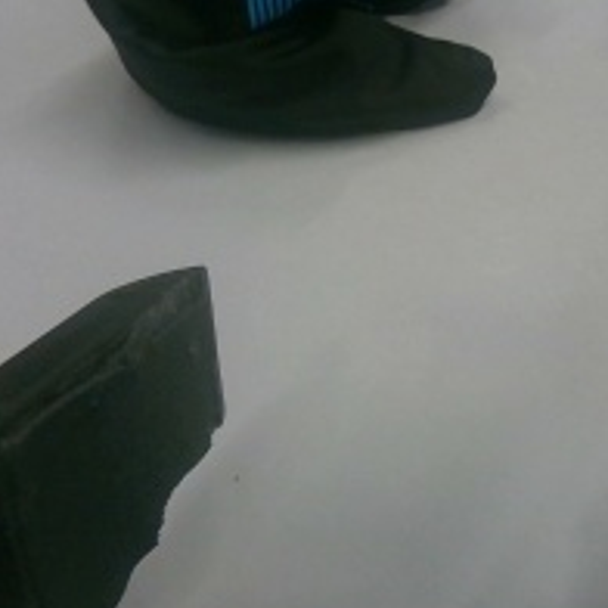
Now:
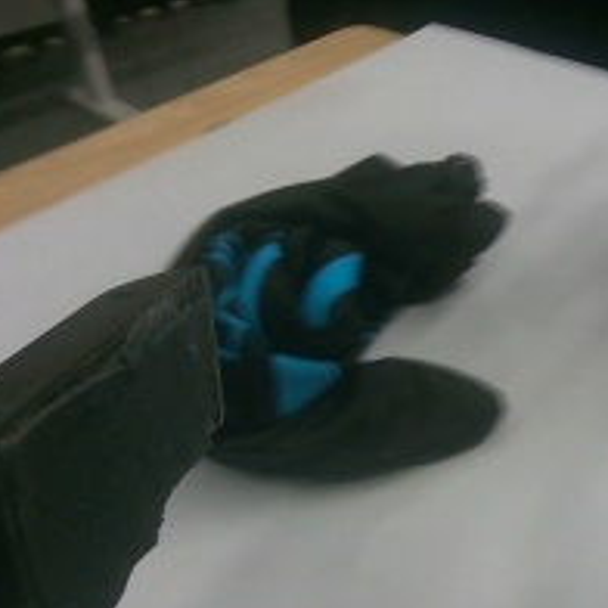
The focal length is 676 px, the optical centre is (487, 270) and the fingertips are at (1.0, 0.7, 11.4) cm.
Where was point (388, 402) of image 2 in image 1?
[369, 43]
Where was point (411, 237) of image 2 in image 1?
out of view
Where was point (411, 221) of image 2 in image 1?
out of view
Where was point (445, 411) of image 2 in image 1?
[430, 67]
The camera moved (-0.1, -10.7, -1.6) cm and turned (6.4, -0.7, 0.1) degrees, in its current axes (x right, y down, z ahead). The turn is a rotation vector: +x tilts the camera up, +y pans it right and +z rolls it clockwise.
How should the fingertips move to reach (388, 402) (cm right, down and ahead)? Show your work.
Same point in image 1: (369, 43)
Lens distortion: small
With the camera's turn undone = (369, 43) rotated by (-6.4, 0.7, -0.1) degrees = (381, 125)
Parallax in y = 125 − 402 = -277 px
Pixels from centre = 125 − 270 = -145 px
Depth = (focal length × move down − pixels from centre × move ahead) ÷ parallax = (676 × (-10.7) − (-145) × (-1.6)) ÷ (-277) = (-7233.2 − 232) ÷ (-277) = -7465.2 ÷ (-277) = 27.0 cm
Right of the camera = (x − centre x) × depth ÷ focal length = (388 − 487) × 27.0 ÷ 676 = -4.0 cm
Down from the camera = (y − centre y) × depth ÷ focal length = (402 − 270) × 27.0 ÷ 676 = 5.3 cm
Offset = (right, down, depth) − fingertips = (-4.0, 5.3, 27.0) − (1.0, 0.7, 11.4) = (-5.0, 4.6, 15.6) cm
If I closed now, would that point be between the fingertips? no
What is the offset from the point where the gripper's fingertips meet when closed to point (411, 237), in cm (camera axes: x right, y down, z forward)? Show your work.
Same point in image 1: out of view, so can't triangulate
Depth ≈ 30.1 cm
Right of the camera = (x − centre x) × depth ÷ focal length = (411 − 487) × 30.1 ÷ 676 = -3.4 cm
Down from the camera = (y − centre y) × depth ÷ focal length = (237 − 270) × 30.1 ÷ 676 = -1.5 cm
Offset = (right, down, depth) − fingertips = (-3.4, -1.5, 30.1) − (1.0, 0.7, 11.4) = (-4.4, -2.2, 18.7) cm
If I closed now, would that point be between the fingertips? no
